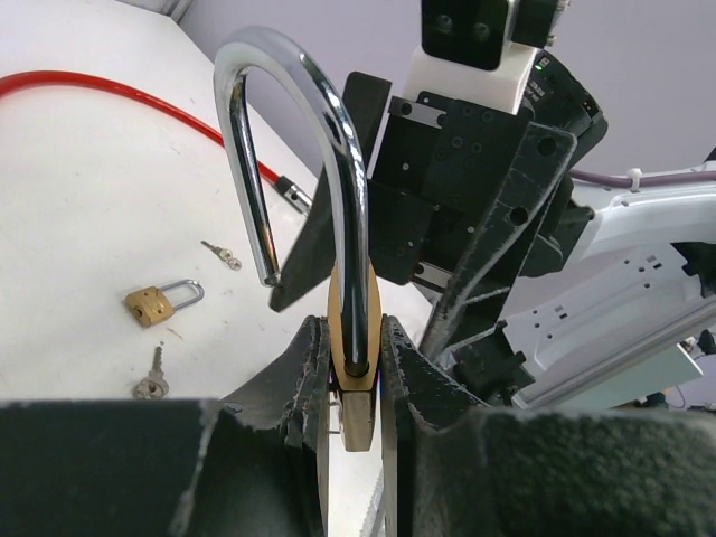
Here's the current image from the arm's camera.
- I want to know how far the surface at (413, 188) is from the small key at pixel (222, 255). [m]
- roughly 0.293 metres
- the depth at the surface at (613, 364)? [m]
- roughly 0.738 metres
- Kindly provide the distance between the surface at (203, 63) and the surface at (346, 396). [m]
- roughly 0.788 metres
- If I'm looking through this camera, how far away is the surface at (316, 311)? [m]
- roughly 0.531 metres
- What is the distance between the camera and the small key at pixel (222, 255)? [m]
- roughly 0.465 metres
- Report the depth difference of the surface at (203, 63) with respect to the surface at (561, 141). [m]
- roughly 0.561 metres
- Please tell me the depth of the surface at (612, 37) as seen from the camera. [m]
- roughly 0.637 metres
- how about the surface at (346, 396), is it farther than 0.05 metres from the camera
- yep
